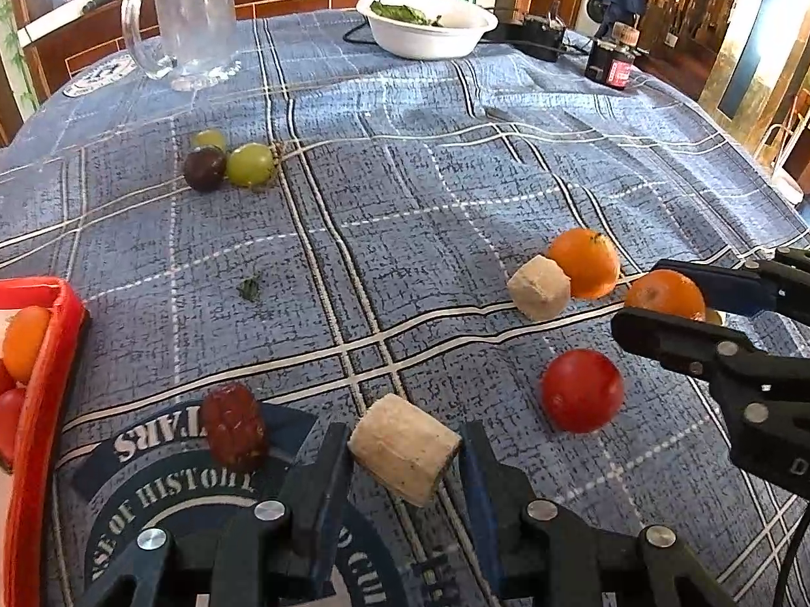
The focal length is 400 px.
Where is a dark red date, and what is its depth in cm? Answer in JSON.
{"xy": [233, 428], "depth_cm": 12.2}
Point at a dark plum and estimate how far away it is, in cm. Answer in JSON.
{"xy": [203, 168], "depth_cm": 19.9}
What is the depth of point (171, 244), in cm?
18.4
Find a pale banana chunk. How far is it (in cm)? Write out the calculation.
Location: (403, 458)
Endpoints: (358, 420), (443, 474)
Size in pixels = sqrt((443 - 358)^2 + (474 - 420)^2) = 101 px
True size ≈ 2.8 cm
Distance = focal length * true size / size in pixels = 400 * 2.8 / 101 = 11.1 cm
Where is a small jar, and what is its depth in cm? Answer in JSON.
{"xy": [610, 62], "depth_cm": 37.1}
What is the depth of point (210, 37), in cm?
27.4
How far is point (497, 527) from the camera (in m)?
0.073
